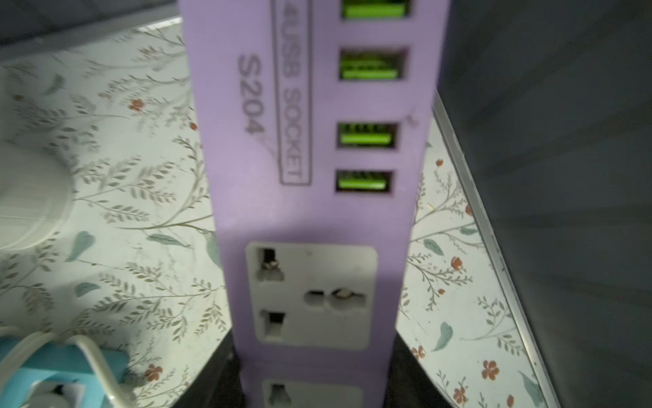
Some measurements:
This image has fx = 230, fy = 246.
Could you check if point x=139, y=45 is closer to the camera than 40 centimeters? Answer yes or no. Yes.
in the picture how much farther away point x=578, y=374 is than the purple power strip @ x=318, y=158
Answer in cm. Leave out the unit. 16.8
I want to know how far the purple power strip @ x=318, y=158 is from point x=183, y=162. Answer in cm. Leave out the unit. 23.0
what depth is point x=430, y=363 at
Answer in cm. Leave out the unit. 21.3
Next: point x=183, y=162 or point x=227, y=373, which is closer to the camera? point x=227, y=373
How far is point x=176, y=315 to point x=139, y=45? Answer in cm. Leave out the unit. 26.8
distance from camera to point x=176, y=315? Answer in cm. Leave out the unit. 21.3
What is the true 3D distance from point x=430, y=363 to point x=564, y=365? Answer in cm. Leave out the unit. 13.9
